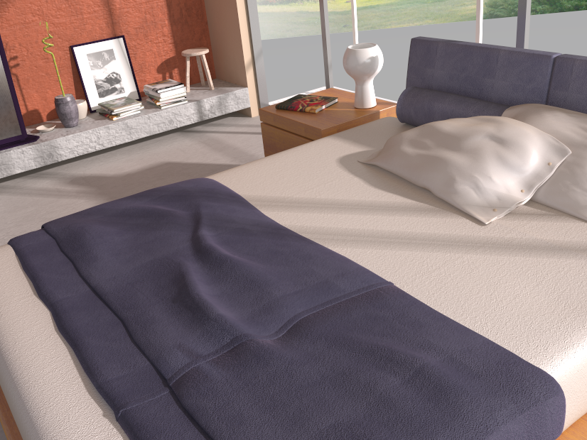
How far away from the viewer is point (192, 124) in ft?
18.4

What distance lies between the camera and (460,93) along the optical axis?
307cm

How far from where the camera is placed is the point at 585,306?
172 centimetres

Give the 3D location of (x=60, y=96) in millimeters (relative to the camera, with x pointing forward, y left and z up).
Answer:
(4870, 1812, 963)

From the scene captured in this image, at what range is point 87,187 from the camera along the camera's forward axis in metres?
4.47

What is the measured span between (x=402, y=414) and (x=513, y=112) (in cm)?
170

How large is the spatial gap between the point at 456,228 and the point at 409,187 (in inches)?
15.5

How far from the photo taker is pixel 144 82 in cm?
555

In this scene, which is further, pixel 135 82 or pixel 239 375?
pixel 135 82

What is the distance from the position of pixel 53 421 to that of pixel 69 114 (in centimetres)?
376

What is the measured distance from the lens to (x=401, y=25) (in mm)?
21411

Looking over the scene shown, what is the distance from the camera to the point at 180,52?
565 cm

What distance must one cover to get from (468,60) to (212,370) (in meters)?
2.09

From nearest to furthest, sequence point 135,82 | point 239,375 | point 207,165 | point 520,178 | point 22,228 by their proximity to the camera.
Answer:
point 239,375
point 520,178
point 22,228
point 207,165
point 135,82

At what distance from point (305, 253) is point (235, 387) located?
0.68 meters

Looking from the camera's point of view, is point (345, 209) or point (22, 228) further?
point (22, 228)

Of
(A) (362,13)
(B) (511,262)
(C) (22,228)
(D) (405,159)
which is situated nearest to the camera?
(B) (511,262)

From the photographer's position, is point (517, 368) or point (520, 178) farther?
point (520, 178)

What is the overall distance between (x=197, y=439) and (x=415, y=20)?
2161 centimetres

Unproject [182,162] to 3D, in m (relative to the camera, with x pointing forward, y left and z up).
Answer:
(4.74, 0.84, 0.43)

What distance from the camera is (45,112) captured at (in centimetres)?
515

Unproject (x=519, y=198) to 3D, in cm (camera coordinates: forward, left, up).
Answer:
(227, -81, 8)

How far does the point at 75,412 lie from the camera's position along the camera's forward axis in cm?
154
